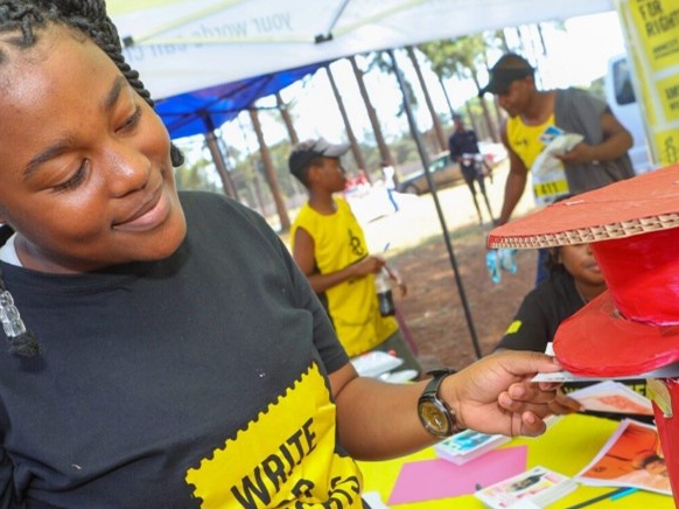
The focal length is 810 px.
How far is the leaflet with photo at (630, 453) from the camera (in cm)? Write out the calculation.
Edges: (576, 477), (668, 476)
True span ≈ 20.2 cm
Apparent span = √((668 − 576)² + (477 − 476)²) = 92 px
Distance from the camera = focal length × true span / apparent span = 810 × 20.2 / 92 = 177.8 cm
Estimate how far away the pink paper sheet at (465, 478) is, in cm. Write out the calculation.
Edges: (393, 484), (527, 463)
True span ≈ 33.4 cm
Apparent span = √((527 − 393)² + (484 − 463)²) = 136 px
Distance from the camera = focal length × true span / apparent span = 810 × 33.4 / 136 = 198.9 cm
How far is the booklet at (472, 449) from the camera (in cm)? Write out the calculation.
Edges: (434, 448), (509, 438)
True span ≈ 19.8 cm
Apparent span = √((509 − 434)² + (448 − 438)²) = 76 px
Distance from the camera = focal length × true span / apparent span = 810 × 19.8 / 76 = 211.0 cm
